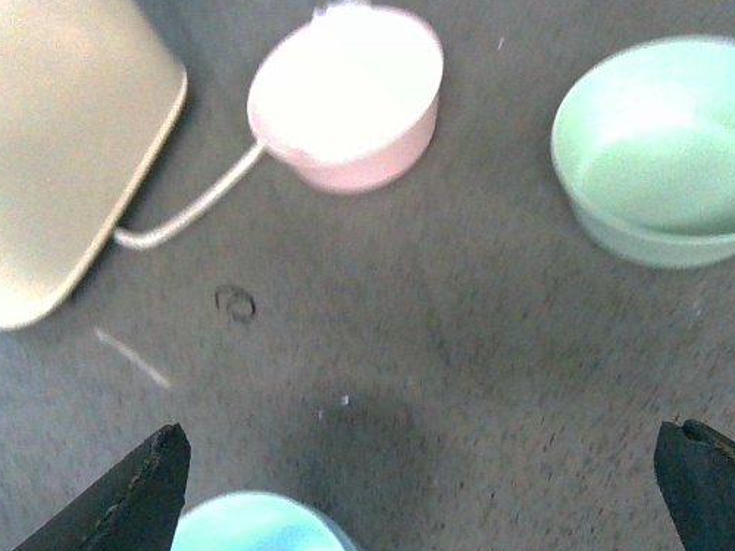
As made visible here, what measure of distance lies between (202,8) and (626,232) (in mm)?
400

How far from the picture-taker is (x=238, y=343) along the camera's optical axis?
329 mm

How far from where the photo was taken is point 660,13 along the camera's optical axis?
14.12 inches

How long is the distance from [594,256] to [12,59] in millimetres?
316

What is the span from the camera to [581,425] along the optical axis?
26.3cm

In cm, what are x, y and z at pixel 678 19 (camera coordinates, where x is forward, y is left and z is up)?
(35.3, -18.3, 15.1)

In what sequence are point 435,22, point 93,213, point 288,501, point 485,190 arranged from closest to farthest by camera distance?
point 288,501
point 485,190
point 93,213
point 435,22

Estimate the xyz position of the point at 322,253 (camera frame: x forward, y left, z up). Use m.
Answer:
(0.344, 0.026, 0.013)

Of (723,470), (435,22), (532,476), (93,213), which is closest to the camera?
(723,470)

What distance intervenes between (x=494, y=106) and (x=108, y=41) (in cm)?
23.4

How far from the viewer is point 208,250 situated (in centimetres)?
36.7

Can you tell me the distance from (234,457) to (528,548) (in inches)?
5.90

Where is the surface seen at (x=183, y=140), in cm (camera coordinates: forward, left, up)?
(42.2, 13.2, 9.7)

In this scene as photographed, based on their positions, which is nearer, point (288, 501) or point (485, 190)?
point (288, 501)

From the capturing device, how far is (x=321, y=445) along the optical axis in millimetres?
290

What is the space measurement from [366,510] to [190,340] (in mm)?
144

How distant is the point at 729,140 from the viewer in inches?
11.83

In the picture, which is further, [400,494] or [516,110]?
[516,110]

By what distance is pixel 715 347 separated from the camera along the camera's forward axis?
264 millimetres

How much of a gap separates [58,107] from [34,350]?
15.2cm

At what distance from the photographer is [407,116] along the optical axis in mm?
360

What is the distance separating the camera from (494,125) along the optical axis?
0.354 m

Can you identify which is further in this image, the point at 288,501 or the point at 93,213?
the point at 93,213
